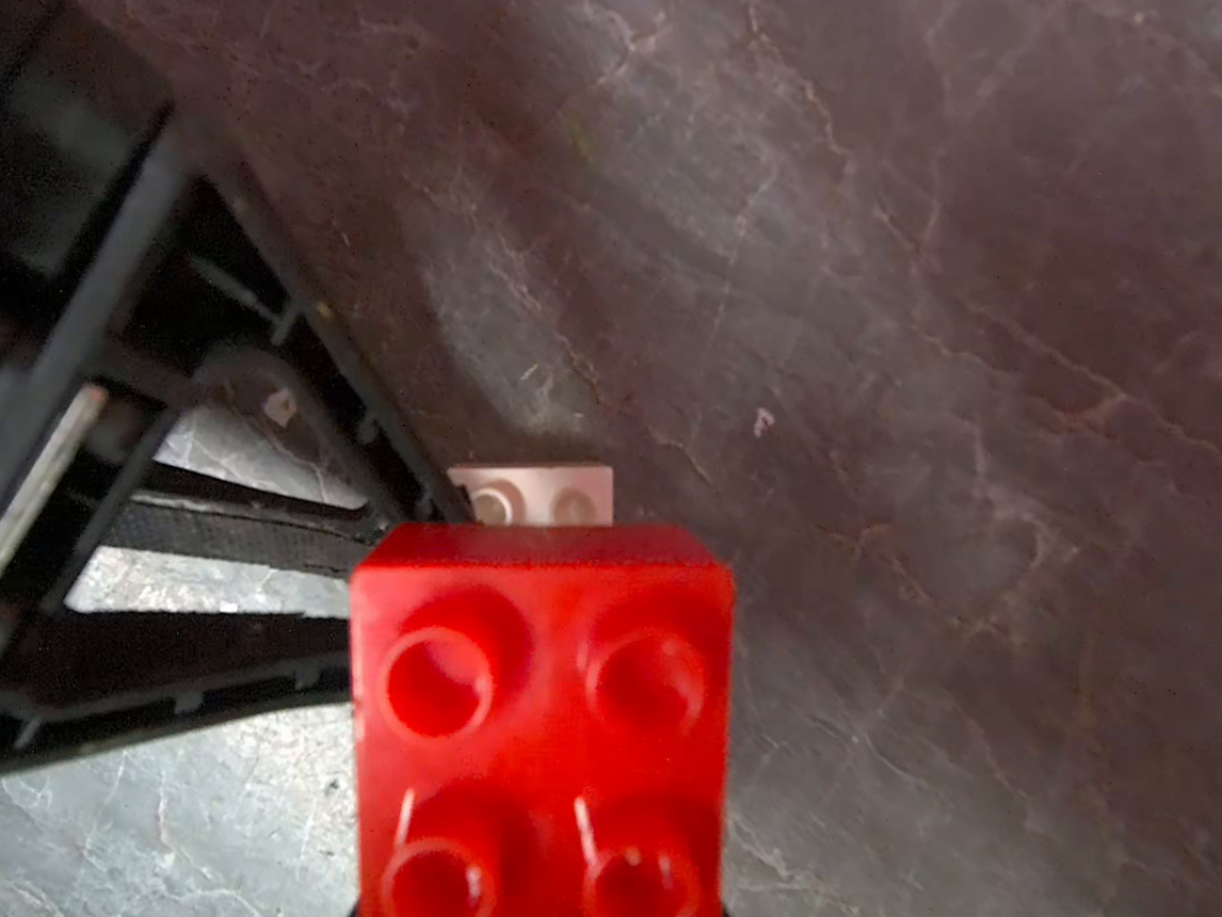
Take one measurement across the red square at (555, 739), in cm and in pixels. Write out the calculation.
Actual span ≈ 3.1 cm
Edges: (357, 739), (725, 740)
Span in the image = √((725 - 357)² + (740 - 739)²) = 368 px
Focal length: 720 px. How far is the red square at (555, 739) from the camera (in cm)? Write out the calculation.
Distance from the camera = focal length · actual span / span in the image = 720 · 3.1 / 368 = 6.1 cm
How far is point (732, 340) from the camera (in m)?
0.155
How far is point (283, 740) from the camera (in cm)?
16.0
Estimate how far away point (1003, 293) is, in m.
0.156
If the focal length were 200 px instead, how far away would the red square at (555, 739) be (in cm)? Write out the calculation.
Distance from the camera = focal length · actual span / span in the image = 200 · 3.1 / 368 = 1.7 cm
